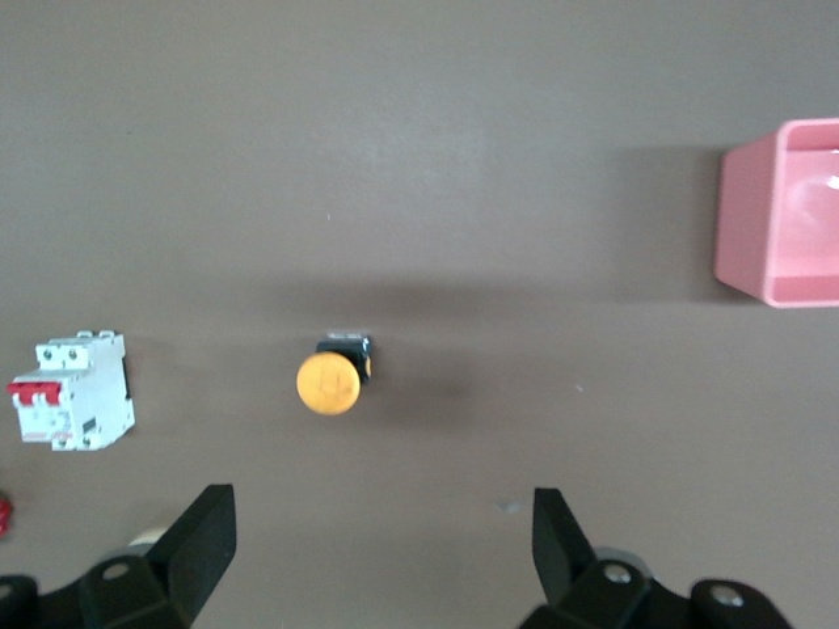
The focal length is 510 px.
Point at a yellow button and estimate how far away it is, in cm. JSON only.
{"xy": [328, 376], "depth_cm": 31.5}
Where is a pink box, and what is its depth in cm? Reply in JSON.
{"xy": [779, 189], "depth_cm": 29.5}
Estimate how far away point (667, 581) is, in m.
0.43
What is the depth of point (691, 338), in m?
0.39
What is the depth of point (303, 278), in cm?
38.0
